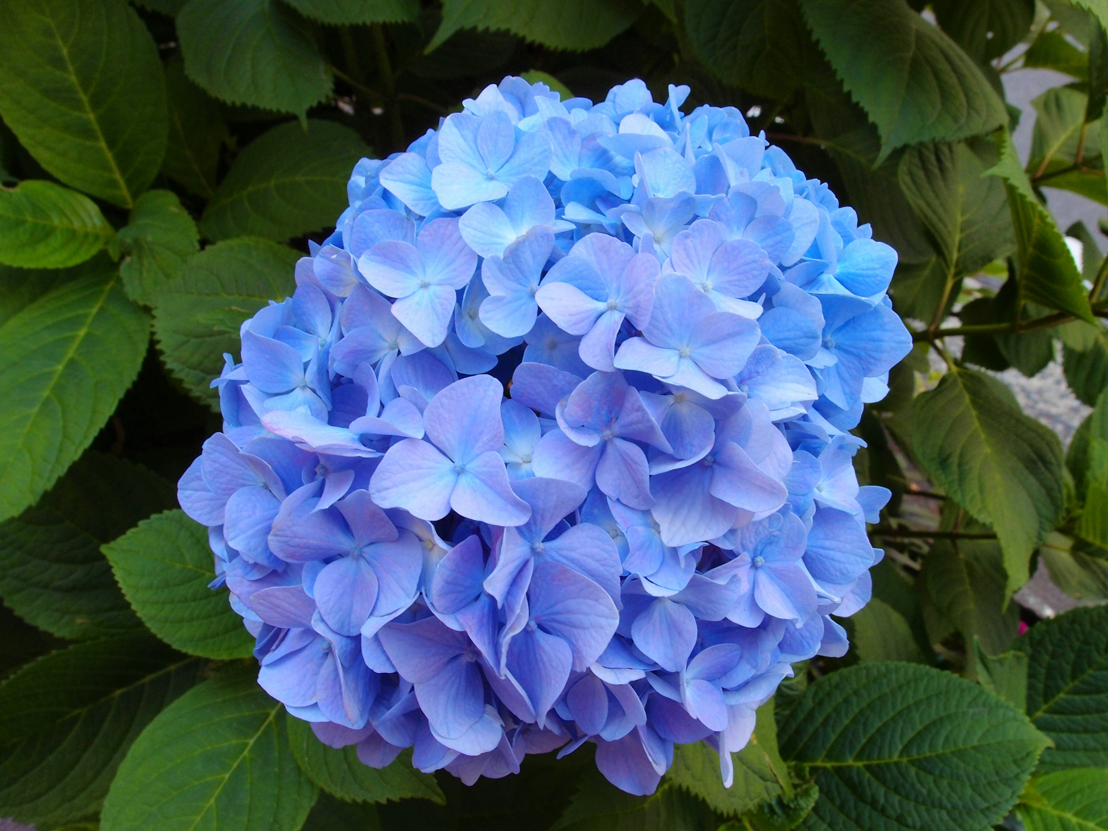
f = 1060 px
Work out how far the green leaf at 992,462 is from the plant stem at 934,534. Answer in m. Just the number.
0.073
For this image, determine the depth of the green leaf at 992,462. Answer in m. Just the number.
0.299
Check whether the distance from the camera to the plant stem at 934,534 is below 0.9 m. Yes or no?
yes
